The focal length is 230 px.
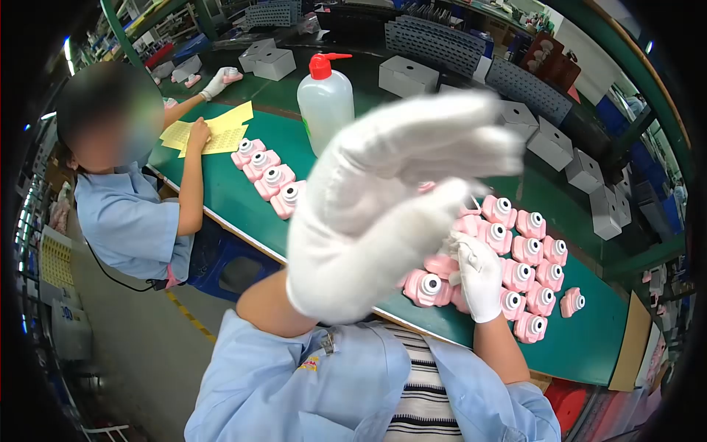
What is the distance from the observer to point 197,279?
660 millimetres

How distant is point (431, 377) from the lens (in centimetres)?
20.5

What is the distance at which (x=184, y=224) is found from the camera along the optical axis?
0.379 m

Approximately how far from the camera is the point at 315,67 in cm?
27.3

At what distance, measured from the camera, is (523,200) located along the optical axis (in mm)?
443

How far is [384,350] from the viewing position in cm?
23.8

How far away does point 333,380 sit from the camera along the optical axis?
189 millimetres

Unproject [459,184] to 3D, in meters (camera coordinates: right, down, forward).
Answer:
(0.030, -0.014, 0.062)

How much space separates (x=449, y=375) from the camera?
7.80 inches

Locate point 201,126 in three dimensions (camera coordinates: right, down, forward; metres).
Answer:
(-0.438, -0.294, 0.469)

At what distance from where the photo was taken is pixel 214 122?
52.0 centimetres
